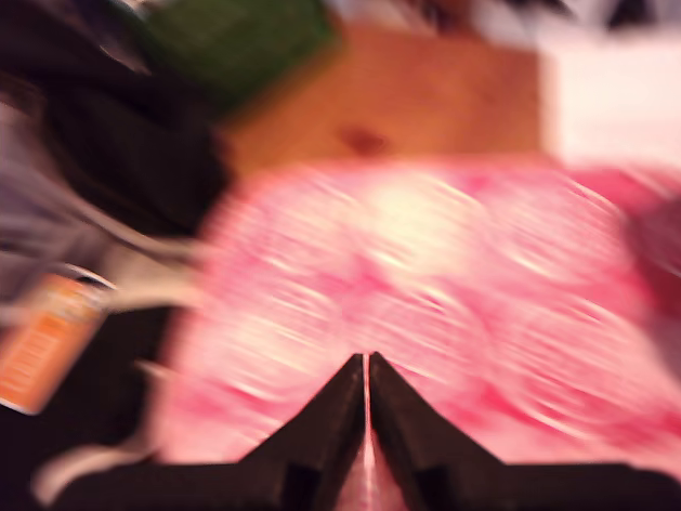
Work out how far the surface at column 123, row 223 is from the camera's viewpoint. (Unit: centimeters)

approximately 36.6 cm

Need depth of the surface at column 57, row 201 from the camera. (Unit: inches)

approximately 13.3 in

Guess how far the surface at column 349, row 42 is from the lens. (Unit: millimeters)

approximately 541 mm

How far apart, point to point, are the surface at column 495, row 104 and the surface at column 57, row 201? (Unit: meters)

approximately 0.355 m

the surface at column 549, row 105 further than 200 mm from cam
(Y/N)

Y

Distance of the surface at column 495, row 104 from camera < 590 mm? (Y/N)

Y

